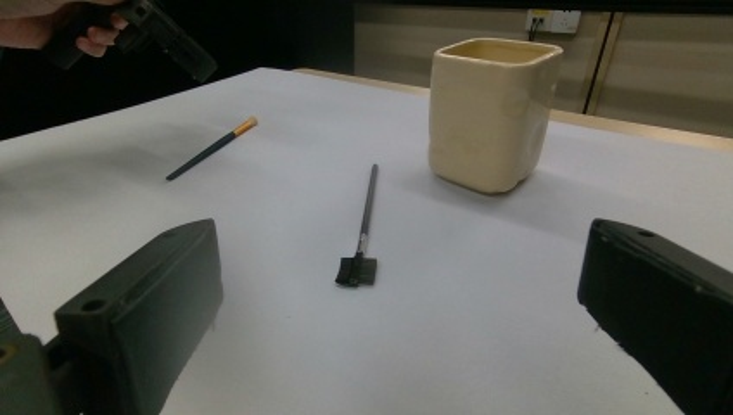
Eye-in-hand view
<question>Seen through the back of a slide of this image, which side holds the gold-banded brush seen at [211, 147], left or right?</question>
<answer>right</answer>
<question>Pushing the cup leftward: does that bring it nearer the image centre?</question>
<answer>yes</answer>
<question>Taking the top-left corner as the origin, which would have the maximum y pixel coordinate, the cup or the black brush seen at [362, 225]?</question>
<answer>the black brush</answer>
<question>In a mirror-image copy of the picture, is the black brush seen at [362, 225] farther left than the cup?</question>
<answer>no</answer>
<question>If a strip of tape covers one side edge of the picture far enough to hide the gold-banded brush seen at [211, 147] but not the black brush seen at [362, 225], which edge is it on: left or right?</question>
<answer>left</answer>
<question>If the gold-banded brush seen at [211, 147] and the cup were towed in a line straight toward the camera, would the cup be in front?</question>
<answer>yes</answer>
